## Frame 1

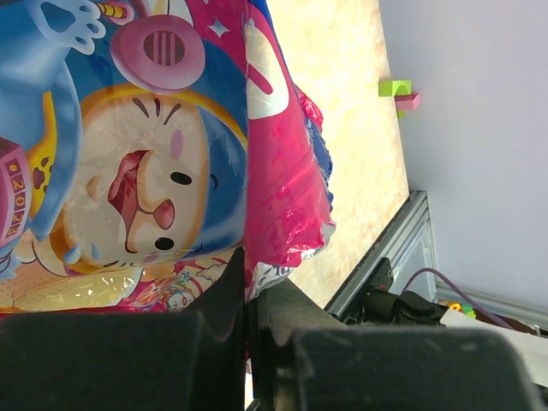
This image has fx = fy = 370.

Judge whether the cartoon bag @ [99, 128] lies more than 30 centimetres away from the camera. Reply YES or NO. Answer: NO.
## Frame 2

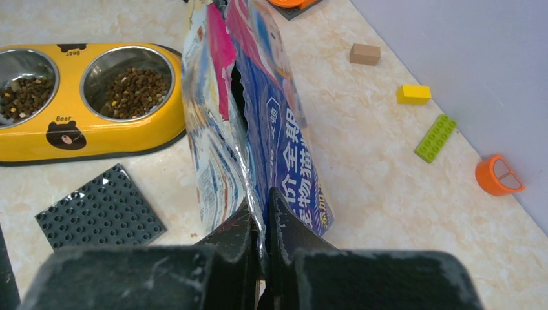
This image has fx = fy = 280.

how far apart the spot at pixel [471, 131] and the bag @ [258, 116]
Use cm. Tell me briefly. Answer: Close to 48.3 centimetres.
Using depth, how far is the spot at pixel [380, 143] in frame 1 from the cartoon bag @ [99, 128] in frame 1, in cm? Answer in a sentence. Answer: It comes to 61.0 centimetres.
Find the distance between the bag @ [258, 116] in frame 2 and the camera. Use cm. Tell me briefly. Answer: Looks like 14.3 centimetres.
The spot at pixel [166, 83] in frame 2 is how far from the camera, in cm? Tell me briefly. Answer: Estimated at 46.9 centimetres.
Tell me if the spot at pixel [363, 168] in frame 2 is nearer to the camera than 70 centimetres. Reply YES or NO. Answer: YES.
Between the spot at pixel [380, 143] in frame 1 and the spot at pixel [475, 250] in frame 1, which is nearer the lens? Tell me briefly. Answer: The spot at pixel [380, 143] in frame 1.
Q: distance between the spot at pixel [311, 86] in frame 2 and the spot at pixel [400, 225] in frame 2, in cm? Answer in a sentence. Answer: That's roughly 27.6 centimetres.
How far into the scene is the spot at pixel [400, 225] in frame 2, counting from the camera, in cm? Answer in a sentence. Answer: I'd say 42.8 centimetres.
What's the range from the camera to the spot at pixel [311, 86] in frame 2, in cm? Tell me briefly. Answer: Looks like 50.3 centimetres.
